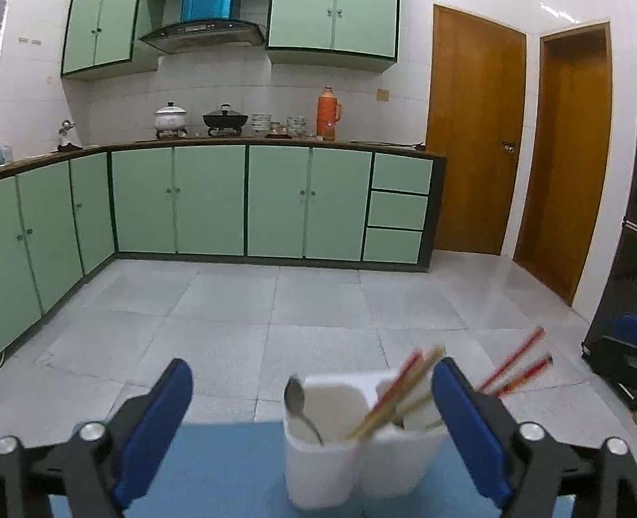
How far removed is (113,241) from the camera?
6.617 ft

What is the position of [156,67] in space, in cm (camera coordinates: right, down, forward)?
(-123.0, -148.8, 210.3)

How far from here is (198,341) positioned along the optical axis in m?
1.33

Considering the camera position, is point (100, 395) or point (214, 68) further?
point (214, 68)

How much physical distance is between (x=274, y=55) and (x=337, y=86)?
1.814ft

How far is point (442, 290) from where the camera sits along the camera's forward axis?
6.479 ft

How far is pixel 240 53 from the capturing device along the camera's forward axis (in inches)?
83.85

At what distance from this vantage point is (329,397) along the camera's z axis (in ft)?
0.93

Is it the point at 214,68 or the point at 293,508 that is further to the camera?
the point at 214,68

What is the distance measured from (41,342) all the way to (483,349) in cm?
203.6

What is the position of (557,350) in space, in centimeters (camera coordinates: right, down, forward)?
(123.5, 45.3, 138.6)

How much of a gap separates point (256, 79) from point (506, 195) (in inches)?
88.25

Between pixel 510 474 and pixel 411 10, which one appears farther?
pixel 411 10

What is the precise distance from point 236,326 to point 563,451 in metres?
1.49

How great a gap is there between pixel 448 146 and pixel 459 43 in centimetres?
88.3

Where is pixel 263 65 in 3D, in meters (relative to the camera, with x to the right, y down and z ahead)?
(-0.394, -1.420, 2.175)

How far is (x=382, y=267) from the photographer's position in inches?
85.97

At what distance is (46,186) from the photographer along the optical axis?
1.24 metres

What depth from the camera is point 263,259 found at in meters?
2.14

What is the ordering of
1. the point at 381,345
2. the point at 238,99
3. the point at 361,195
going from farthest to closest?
1. the point at 238,99
2. the point at 361,195
3. the point at 381,345

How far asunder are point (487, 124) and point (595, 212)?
112.2 centimetres

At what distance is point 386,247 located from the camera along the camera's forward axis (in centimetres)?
213.5

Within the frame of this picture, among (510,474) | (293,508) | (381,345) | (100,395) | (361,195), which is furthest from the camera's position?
(361,195)
